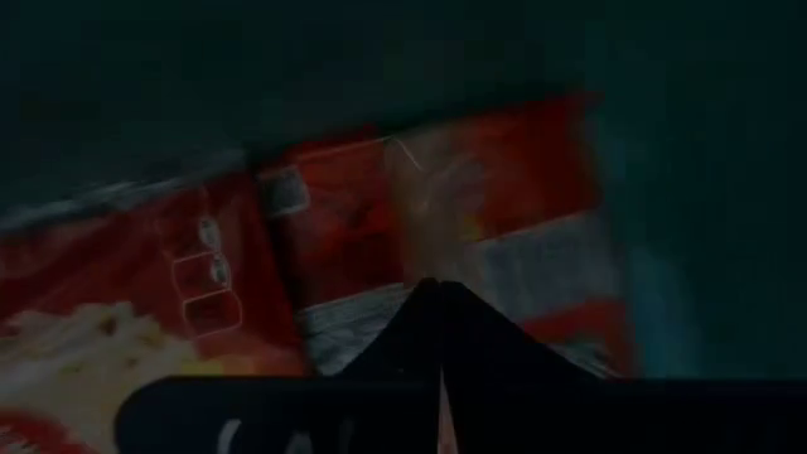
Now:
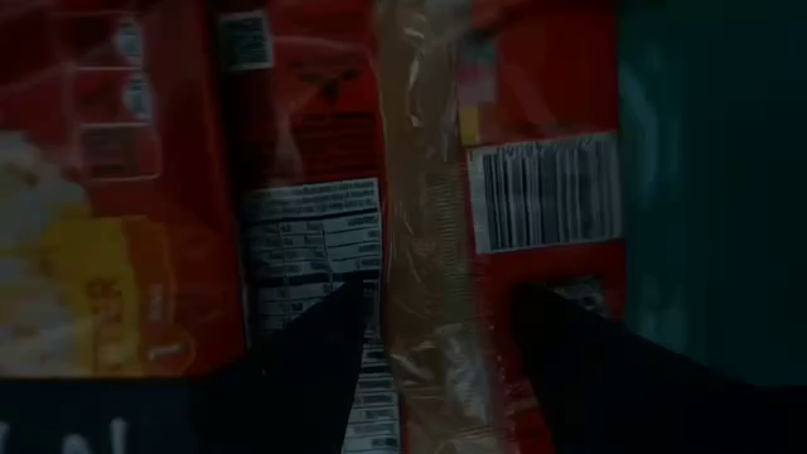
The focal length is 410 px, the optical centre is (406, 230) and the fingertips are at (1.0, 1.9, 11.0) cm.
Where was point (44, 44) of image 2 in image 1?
[157, 246]
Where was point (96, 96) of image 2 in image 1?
[193, 278]
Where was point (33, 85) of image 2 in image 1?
[152, 276]
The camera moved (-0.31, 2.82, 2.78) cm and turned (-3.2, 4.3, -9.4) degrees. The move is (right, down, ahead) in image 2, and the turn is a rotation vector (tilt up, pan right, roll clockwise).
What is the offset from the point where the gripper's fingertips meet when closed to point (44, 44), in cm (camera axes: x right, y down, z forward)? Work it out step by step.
Match in image 1: (157, 246)
Lens distortion: small
Corrected for the turn = (157, 246) rotated by (3.2, -4.3, 9.4) degrees = (115, 178)
Shift in y = 178 - 44 = 134 px
Pixels from centre = 178 - 230 = -52 px
Depth = (focal length · move down - pixels from centre · move ahead) / shift = (410 · 2.82 - (-52) · 2.78) / 134 = (1156.2 - (-144.56)) / 134 = 1300.76 / 134 = 9.7 cm
Right of the camera ≈ -8.7 cm
Down from the camera ≈ -4.5 cm
From the fingertips = (right, down, depth) - fingertips = (-8.7, -4.5, 9.7) - (1.0, 1.9, 11.0) = (-9.7, -6.4, -1.3) cm
Is that point where the fingertips would close? no
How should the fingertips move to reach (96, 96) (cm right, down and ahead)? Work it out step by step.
Match in image 1: (193, 278)
Lens distortion: small
Corrected for the turn = (193, 278) rotated by (3.2, -4.3, 9.4) degrees = (150, 217)
Shift in y = 217 - 96 = 121 px
Pixels from centre = 217 - 230 = -13 px
Depth = (focal length · move down - pixels from centre · move ahead) / shift = (410 · 2.82 - (-13) · 2.78) / 121 = (1156.2 - (-36.14)) / 121 = 1192.34 / 121 = 9.9 cm
Right of the camera = (x - centre x) · depth / focal length = (96 - 406) · 9.9 / 410 = -7.5 cm
Down from the camera = (y - centre y) · depth / focal length = (96 - 230) · 9.9 / 410 = -3.2 cm
From the fingertips = (right, down, depth) - fingertips = (-7.5, -3.2, 9.9) - (1.0, 1.9, 11.0) = (-8.5, -5.1, -1.1) cm
Is that point where the fingertips would close? no
